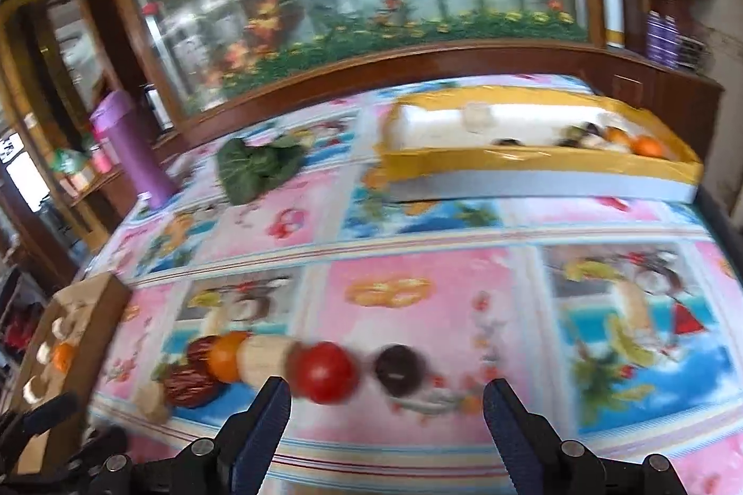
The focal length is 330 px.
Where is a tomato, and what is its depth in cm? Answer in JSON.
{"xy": [327, 372], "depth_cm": 15.2}
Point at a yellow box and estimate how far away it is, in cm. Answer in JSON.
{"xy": [539, 158], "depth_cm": 19.8}
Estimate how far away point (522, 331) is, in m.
0.167
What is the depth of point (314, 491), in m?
0.136
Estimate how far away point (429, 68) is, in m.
0.937
